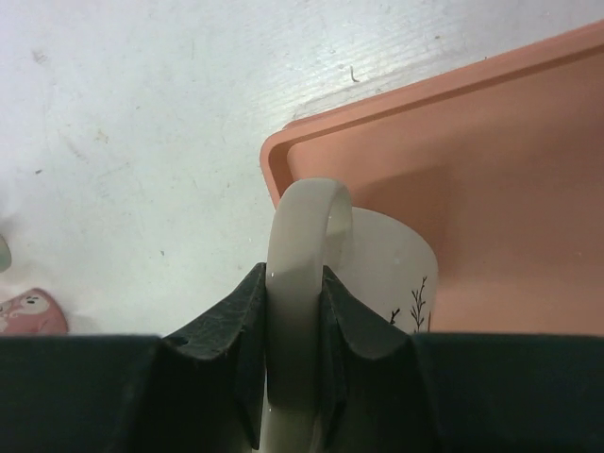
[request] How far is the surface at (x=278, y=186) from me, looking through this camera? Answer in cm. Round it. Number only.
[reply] 26
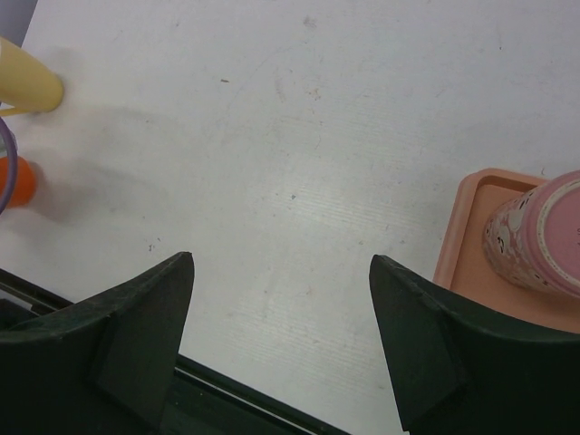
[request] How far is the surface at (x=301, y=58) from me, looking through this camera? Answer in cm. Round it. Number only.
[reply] 44
